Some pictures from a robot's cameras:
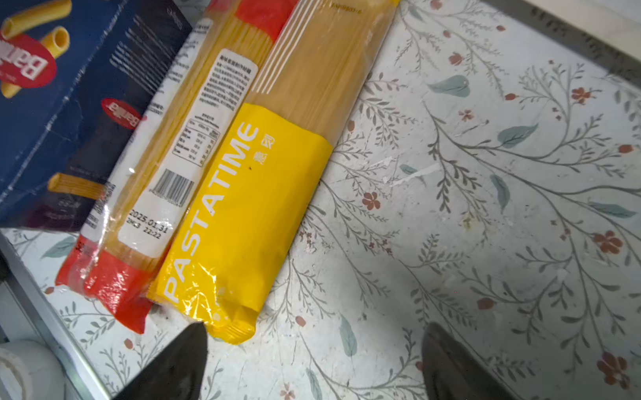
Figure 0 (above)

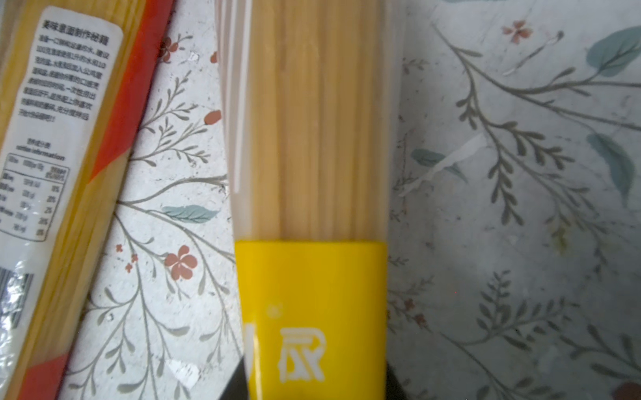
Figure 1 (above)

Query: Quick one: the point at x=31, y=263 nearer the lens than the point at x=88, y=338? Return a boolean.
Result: True
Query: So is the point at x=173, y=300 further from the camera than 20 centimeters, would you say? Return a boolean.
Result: False
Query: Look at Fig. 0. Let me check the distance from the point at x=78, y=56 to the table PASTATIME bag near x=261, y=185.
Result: Looks like 15.0 centimeters.
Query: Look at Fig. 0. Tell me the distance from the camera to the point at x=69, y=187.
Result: About 18.6 centimeters from the camera.
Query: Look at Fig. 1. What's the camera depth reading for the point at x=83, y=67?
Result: Somewhere near 11.0 centimeters.
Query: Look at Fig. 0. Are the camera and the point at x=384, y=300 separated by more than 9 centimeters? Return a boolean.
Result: True
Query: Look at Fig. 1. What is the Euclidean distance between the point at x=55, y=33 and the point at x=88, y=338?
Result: Looks like 13.2 centimeters.
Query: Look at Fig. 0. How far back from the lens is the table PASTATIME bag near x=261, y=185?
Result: 19.1 centimeters from the camera.
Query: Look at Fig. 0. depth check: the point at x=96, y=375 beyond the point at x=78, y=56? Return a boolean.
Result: True
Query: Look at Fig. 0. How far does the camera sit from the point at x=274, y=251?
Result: Somewhere near 19.2 centimeters.
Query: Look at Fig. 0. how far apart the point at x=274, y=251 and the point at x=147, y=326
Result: Somewhere around 11.9 centimeters.
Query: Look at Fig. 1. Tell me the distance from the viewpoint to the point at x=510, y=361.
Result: Approximately 10.4 centimeters.
